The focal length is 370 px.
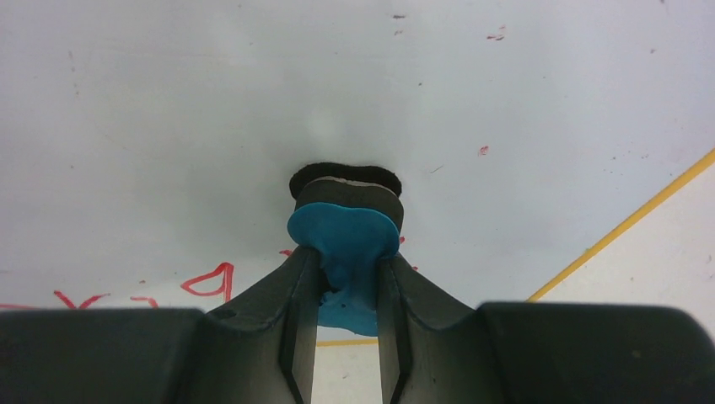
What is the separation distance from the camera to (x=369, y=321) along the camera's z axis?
13.7 centimetres

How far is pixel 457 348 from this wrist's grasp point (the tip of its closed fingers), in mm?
106

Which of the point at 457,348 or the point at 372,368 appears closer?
the point at 457,348

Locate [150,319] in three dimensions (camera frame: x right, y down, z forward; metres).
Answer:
(-0.019, 0.011, 0.033)

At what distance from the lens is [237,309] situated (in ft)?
0.252

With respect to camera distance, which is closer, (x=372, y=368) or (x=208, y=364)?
(x=208, y=364)

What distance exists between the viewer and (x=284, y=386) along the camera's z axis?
6.9 centimetres

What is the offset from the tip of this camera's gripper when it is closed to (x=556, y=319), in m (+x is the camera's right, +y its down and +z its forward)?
(0.022, -0.007, -0.116)

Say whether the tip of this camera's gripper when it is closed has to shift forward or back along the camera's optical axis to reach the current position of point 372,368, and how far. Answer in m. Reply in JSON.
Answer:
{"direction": "forward", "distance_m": 0.123}

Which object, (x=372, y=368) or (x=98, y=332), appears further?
(x=372, y=368)

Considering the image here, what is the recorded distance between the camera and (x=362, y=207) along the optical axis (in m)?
0.109

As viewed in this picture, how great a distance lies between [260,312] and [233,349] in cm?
3.1

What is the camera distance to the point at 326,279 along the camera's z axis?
0.123 m

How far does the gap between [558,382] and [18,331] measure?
0.046 m

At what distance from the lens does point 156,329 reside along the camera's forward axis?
3.2 centimetres

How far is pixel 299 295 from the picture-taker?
3.51 inches

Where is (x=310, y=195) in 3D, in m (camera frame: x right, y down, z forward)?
(-0.014, -0.002, 0.115)

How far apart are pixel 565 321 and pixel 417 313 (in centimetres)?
4.2

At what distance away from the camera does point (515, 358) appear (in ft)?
0.104

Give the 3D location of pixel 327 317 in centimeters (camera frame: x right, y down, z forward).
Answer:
(-1.0, 4.3, 13.6)

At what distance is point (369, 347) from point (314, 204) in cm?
19.5

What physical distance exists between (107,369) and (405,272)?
8.2cm

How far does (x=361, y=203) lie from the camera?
11.1 cm

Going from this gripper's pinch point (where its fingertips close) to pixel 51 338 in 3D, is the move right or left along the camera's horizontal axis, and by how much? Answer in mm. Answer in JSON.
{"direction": "left", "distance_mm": 23}

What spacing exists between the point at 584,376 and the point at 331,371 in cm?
26.5
